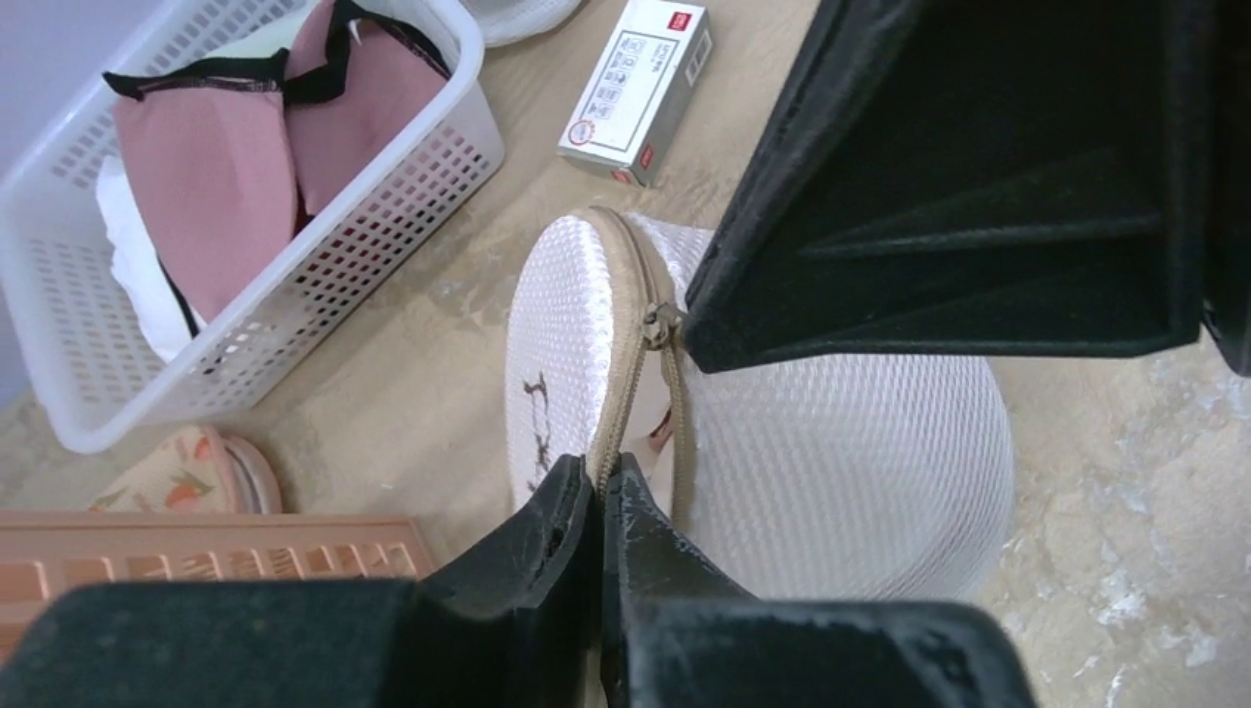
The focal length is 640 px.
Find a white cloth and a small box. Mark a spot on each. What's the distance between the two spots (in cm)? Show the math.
White cloth: at (136, 266), depth ~ 41.2 cm
Small box: at (636, 96), depth ~ 38.2 cm
Difference across the image ~ 34.2 cm
Depth difference = 41.2 - 38.2 = 3.0 cm
Distance = sqrt(difference across the image**2 + depth difference**2) = sqrt(34.2**2 + 3.0**2) = 34.3 cm
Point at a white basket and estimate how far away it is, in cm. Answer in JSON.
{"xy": [111, 390], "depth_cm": 40.8}
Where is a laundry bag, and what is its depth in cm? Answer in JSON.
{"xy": [826, 460], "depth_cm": 16.5}
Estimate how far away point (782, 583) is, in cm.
16.3
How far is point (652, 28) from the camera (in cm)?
39.0
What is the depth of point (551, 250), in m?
0.191
